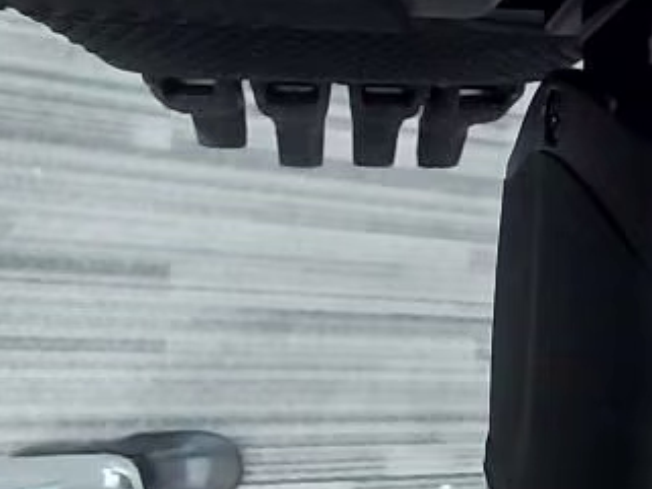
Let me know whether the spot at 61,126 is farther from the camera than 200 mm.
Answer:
yes
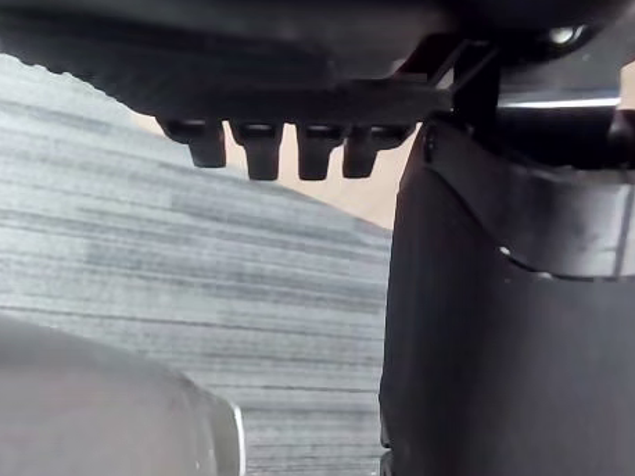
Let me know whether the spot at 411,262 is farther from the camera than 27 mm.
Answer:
yes
